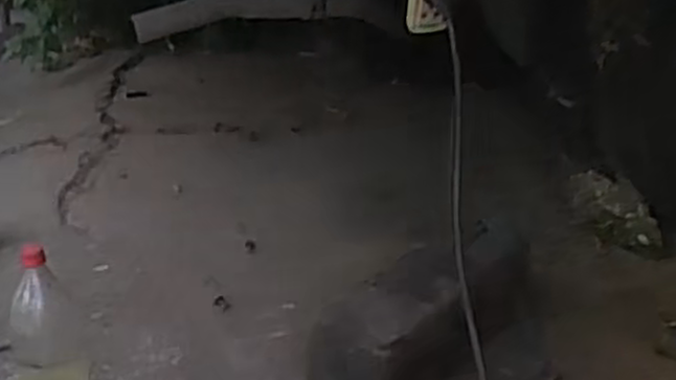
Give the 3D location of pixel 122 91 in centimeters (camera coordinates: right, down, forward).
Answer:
(-74.2, -34.0, 284.5)

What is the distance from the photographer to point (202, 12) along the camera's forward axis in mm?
1670

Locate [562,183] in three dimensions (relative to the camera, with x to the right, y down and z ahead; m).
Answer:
(0.521, -0.015, 2.001)

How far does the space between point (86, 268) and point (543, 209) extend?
108.7 centimetres

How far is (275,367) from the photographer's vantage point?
1356mm

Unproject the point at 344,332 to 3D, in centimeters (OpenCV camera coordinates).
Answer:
(0.9, 19.9, 117.9)

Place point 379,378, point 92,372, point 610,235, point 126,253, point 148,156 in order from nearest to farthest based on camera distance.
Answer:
1. point 379,378
2. point 92,372
3. point 126,253
4. point 610,235
5. point 148,156

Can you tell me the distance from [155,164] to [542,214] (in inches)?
39.27

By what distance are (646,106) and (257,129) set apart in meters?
1.175

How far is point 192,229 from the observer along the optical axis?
181.8 centimetres

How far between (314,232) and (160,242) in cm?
32.6

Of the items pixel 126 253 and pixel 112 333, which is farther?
pixel 126 253

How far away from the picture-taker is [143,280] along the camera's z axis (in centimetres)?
157.1

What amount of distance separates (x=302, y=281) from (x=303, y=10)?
22.08 inches

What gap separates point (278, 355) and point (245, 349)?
5.7cm

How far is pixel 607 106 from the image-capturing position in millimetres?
1872

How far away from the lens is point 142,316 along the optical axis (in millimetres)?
1434

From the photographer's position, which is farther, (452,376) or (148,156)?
(148,156)

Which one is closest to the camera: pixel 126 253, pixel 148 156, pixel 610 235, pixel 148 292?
pixel 148 292

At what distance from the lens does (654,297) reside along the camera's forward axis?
174.0 centimetres

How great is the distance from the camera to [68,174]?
2.121 metres

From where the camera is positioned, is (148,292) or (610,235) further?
(610,235)

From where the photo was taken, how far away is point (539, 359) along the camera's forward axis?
1351 mm
